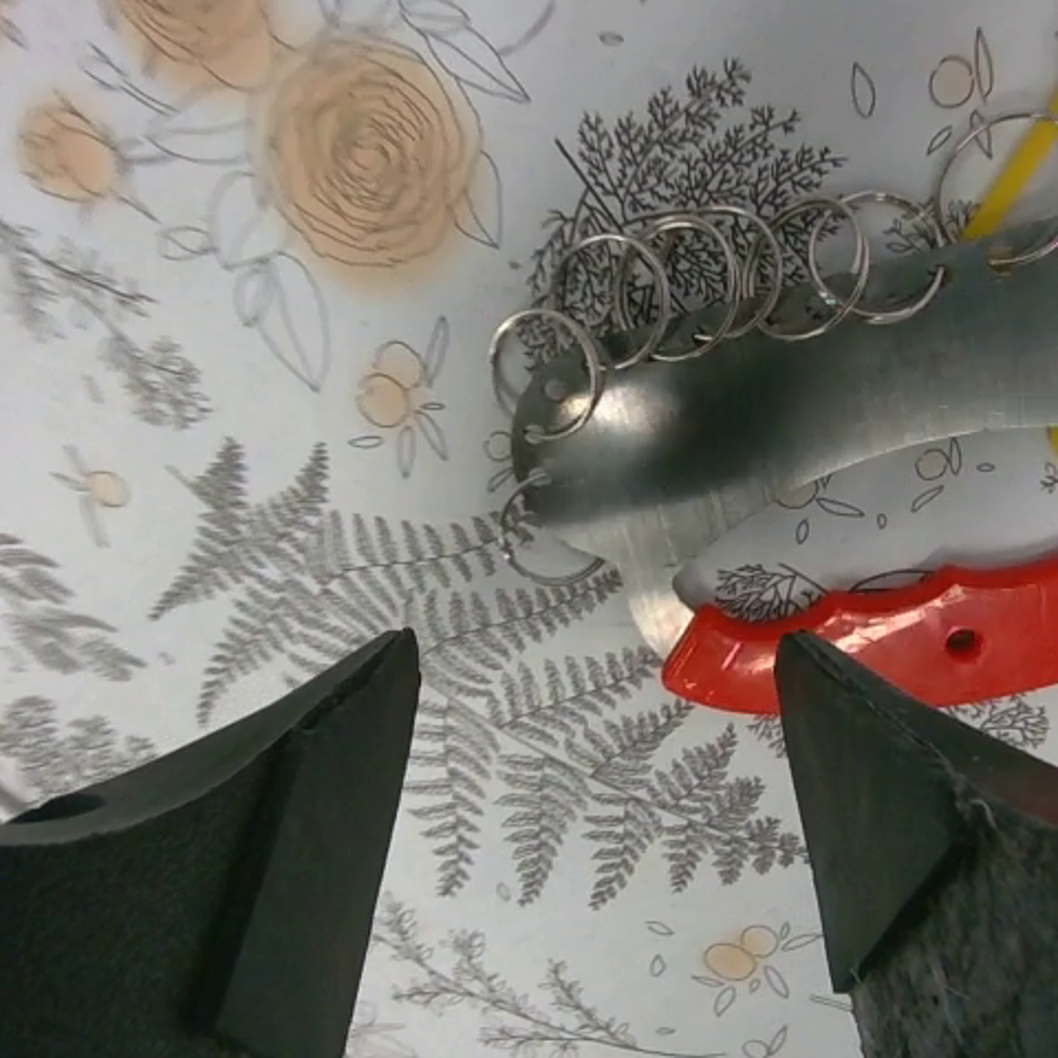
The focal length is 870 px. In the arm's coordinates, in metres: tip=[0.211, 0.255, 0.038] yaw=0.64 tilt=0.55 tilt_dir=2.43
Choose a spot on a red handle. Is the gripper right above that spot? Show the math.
Red handle: at (964, 638)
Going straight down, the gripper lands at: (619, 582)
Error right in the image ~ 0.070 m
Error up in the image ~ -0.008 m
Image right, in the arm's axes = (cos(yaw), sin(yaw)) = (cos(0.64), sin(0.64)) = (0.802, 0.597)
Image up, in the arm's axes = (-sin(yaw), cos(yaw)) = (-0.597, 0.802)
Move = error right * image right + error up * image up = 0.070 * (0.802, 0.597) + (-0.008) * (-0.597, 0.802) = (0.061, 0.035) m
Target = tip + move = (0.211, 0.255) + (0.061, 0.035) = (0.272, 0.290) m
Length of the move = sqrt(0.061**2 + 0.035**2) = 0.070 m
Lined up (within 0.02 m)? 0.070 >= 0.02, so no
